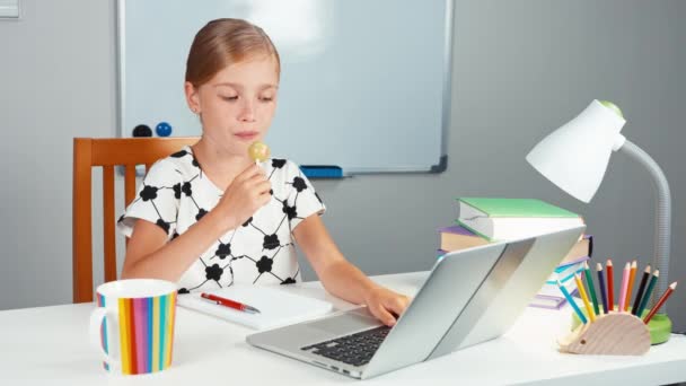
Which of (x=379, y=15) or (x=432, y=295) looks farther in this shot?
(x=379, y=15)

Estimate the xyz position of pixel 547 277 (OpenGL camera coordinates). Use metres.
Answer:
(0.27, -0.11, -1.03)

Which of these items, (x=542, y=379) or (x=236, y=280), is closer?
(x=542, y=379)

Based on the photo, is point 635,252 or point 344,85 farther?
point 635,252

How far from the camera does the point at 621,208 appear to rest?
125 inches

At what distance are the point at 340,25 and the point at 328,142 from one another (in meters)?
0.40

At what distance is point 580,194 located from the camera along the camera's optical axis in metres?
1.00

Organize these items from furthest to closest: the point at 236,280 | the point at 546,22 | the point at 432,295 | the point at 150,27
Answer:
1. the point at 546,22
2. the point at 150,27
3. the point at 236,280
4. the point at 432,295

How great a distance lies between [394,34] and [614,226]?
1221 mm

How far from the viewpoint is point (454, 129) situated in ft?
9.48

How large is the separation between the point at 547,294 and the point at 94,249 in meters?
1.64

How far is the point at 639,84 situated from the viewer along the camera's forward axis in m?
3.15

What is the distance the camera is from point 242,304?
3.67 feet

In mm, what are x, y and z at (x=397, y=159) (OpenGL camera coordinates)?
(196, 119, -2818)

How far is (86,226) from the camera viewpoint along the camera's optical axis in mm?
1487

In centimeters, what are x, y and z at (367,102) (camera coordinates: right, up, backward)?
(8, 32, -274)

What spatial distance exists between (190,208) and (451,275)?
0.71 m

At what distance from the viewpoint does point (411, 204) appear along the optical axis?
2.87 meters

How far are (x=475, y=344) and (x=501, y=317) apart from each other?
0.16 feet

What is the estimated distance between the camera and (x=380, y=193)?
280cm

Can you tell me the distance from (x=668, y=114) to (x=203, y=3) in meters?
1.93

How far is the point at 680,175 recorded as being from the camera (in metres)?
3.24

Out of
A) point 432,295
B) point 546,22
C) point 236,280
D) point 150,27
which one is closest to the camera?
point 432,295
